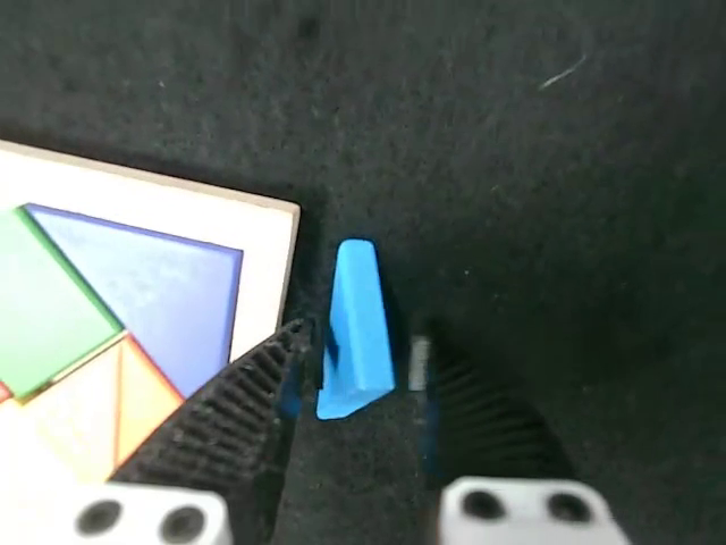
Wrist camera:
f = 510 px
From where this photo was taken, how far away is the surface at column 246, row 338 (inches)? 4.9 inches
Depth to the surface at column 528, row 335, please. I need it in inches. 4.9 inches
Which of the surface at column 624, row 74 or the surface at column 507, row 472 is the shorter distance from the camera? the surface at column 507, row 472
Looking at this photo, what's the depth of the surface at column 195, row 236 (inches)? 4.6 inches
Report the depth value at the surface at column 194, row 101. I need it in inches. 4.4 inches
